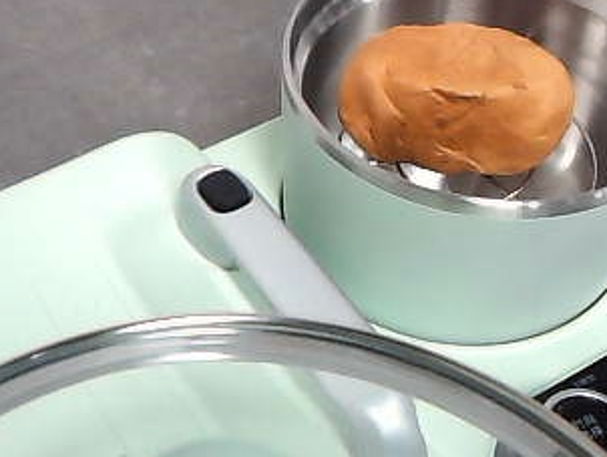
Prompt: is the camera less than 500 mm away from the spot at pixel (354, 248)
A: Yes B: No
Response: A: Yes

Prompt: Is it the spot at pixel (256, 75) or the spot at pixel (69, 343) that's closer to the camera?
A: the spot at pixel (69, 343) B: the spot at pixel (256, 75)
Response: A: the spot at pixel (69, 343)

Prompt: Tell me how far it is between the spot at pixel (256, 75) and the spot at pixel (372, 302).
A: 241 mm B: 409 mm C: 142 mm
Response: A: 241 mm

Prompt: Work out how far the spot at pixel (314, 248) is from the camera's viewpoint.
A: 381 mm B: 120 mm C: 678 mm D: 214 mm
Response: A: 381 mm

